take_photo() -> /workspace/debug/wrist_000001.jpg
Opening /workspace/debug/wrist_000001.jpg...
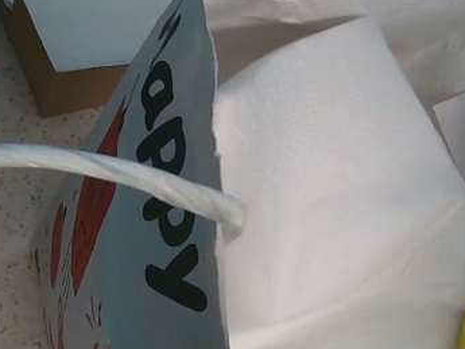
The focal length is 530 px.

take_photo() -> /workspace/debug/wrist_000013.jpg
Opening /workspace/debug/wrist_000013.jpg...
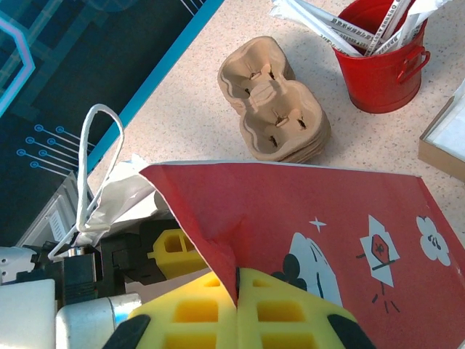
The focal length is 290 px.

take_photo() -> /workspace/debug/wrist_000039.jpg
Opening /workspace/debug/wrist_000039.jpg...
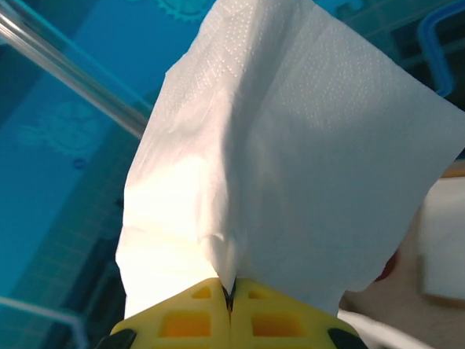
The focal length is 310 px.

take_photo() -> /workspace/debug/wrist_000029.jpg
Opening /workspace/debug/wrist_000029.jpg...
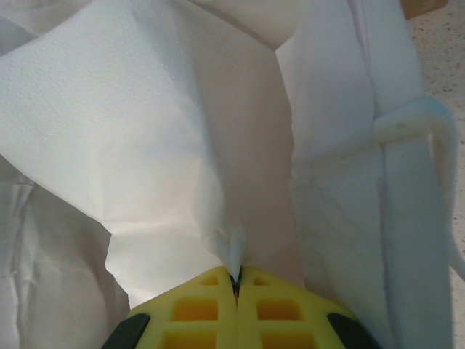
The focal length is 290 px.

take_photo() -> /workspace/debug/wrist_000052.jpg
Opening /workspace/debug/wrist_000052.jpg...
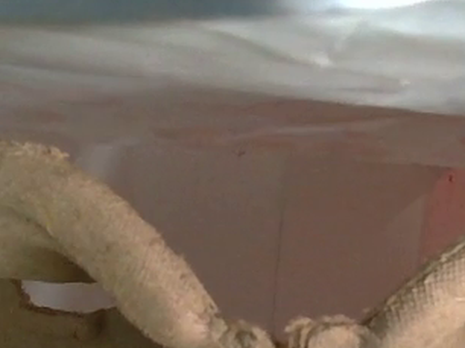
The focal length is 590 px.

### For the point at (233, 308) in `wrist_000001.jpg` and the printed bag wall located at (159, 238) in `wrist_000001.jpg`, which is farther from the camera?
the point at (233, 308) in `wrist_000001.jpg`

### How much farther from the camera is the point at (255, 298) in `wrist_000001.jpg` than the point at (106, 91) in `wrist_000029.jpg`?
37 millimetres

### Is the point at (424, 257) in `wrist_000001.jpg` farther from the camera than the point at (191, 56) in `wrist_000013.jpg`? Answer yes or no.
no

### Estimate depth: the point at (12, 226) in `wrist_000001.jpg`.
around 318 millimetres

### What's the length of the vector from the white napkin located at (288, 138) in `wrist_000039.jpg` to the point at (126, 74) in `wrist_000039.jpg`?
around 703 millimetres

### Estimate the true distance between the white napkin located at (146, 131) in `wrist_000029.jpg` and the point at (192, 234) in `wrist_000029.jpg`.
around 44 millimetres

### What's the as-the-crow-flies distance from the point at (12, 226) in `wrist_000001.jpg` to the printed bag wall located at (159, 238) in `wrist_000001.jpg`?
around 242 millimetres

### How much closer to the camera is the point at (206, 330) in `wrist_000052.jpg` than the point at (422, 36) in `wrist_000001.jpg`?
107 millimetres

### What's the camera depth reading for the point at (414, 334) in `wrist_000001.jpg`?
around 165 millimetres

